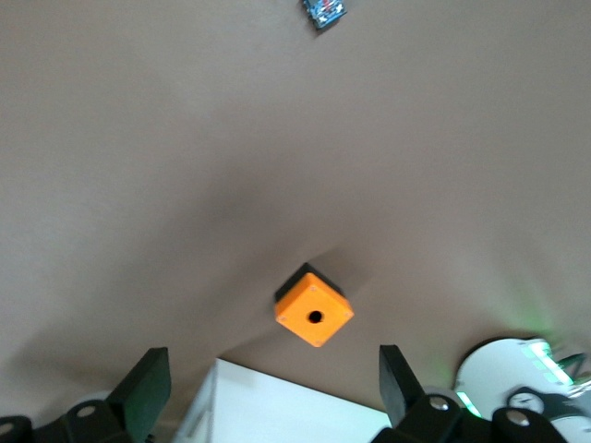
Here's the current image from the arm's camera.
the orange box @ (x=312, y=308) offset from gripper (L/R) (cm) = right 3
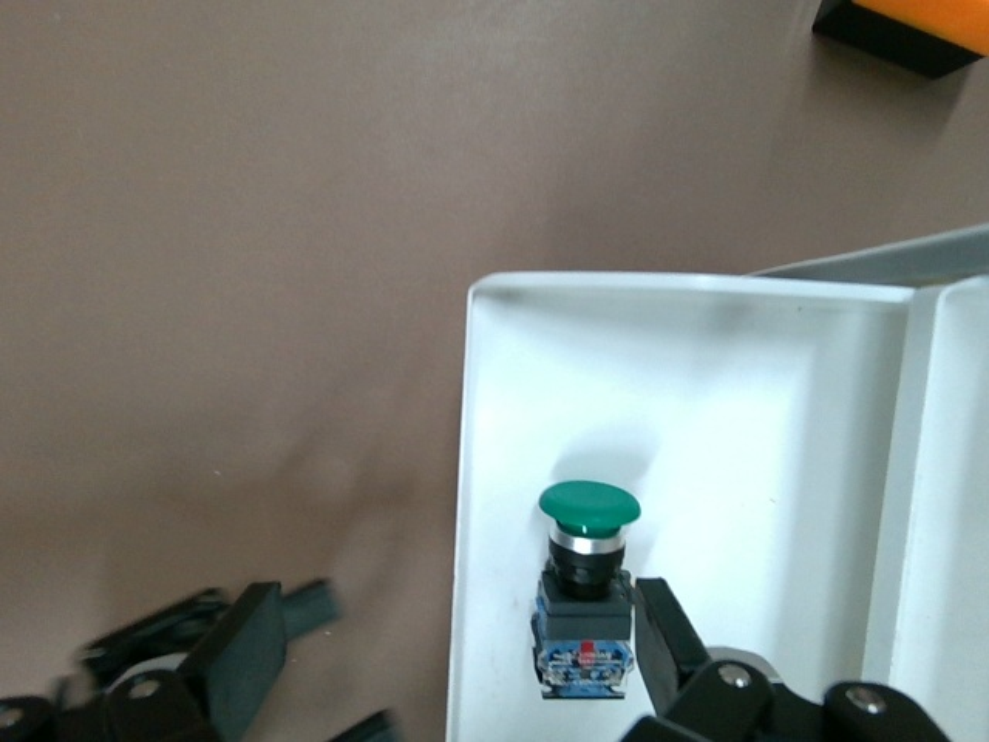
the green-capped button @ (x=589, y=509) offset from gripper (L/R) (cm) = right 4
